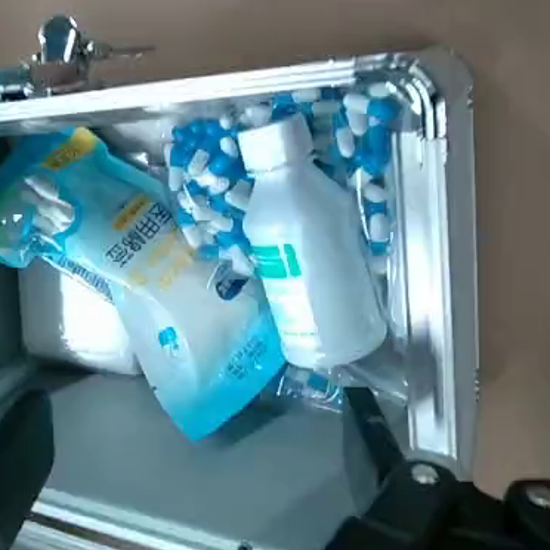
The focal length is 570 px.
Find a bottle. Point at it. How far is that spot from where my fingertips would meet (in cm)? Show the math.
Where the fingertips would meet: at (201, 399), depth: about 15.6 cm
Bottle: at (300, 222), depth: about 21.9 cm
Forward = object depth - fingertip depth = 21.9 - 15.6 = 6.3 cm
Right of the fingertips: about 3.5 cm
Down from the fingertips: about -4.6 cm
Distance = sqrt(forward^2 + right^2 + down^2) = sqrt(6.3^2 + 3.5^2 + (-4.6)^2) = 8.5 cm
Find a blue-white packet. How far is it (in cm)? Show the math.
Pixel: (64, 203)
Opposite edges: (0, 167), (265, 385)
Size in the image = sqrt((265 - 0)^2 + (385 - 167)^2) = 343 px
Physical size: about 16.6 cm
Depth = focal length * physical size / size in the image = 570 * 16.6 / 343 = 27.6 cm
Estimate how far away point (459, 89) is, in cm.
17.4
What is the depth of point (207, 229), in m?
0.255
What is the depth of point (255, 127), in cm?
22.2
